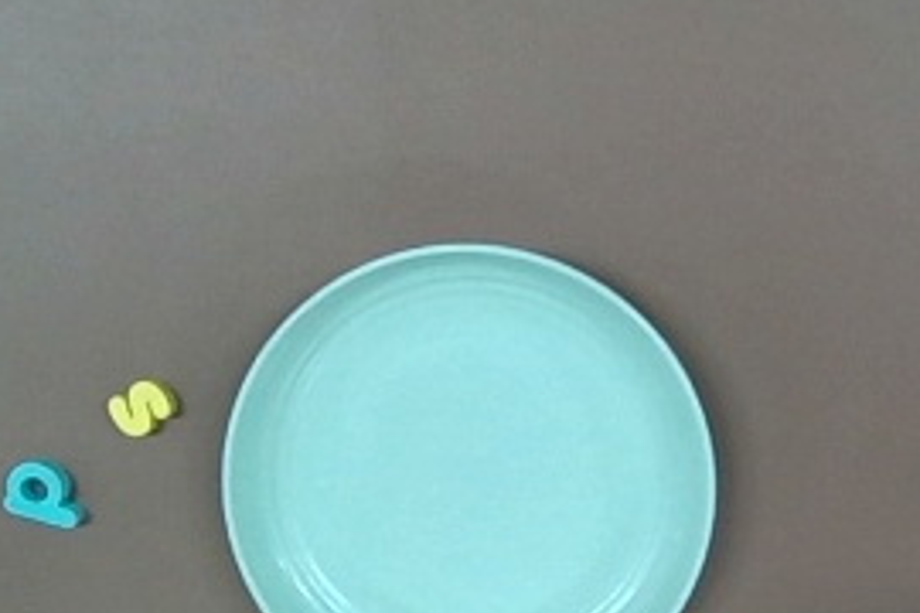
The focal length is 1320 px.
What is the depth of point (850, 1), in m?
0.524
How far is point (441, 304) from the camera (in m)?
0.538
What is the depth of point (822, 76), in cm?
52.8
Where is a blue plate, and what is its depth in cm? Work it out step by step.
Position in the image: (468, 451)
Opposite edges: (223, 485), (713, 485)
Size in pixels = 713 - 223 = 490 px
Actual size ≈ 19.8 cm
Distance from the camera = focal length × actual size / size in pixels = 1320 × 19.8 / 490 = 53.3 cm
